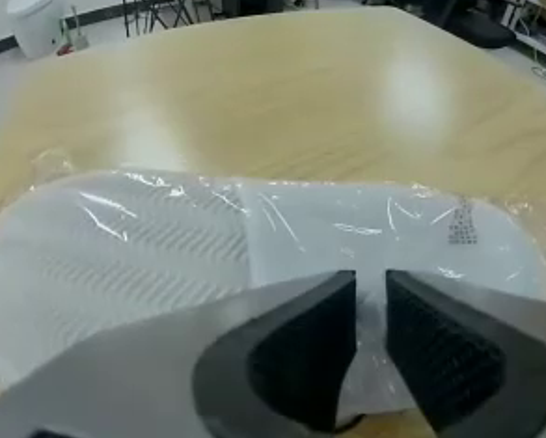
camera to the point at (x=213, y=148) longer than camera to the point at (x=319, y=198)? Yes.
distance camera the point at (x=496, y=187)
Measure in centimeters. 15.8 centimetres.
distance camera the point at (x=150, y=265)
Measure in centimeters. 15.5 centimetres.
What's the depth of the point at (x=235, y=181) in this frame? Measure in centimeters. 17.9 centimetres.
